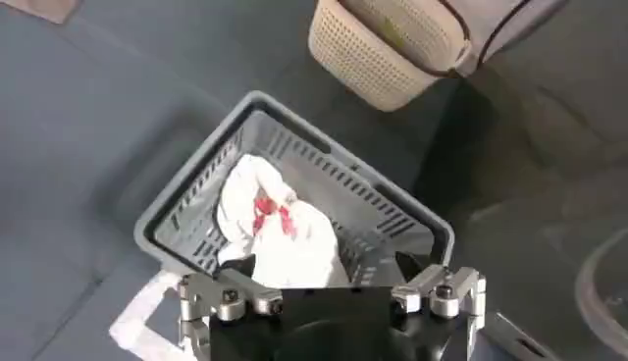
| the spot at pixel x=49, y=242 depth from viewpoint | 60.5 cm |
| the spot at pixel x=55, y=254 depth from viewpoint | 60.1 cm |
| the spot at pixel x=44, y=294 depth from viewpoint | 57.4 cm |
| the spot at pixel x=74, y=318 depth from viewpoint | 57.4 cm |
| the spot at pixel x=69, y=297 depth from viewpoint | 58.2 cm |
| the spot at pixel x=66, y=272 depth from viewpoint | 59.6 cm |
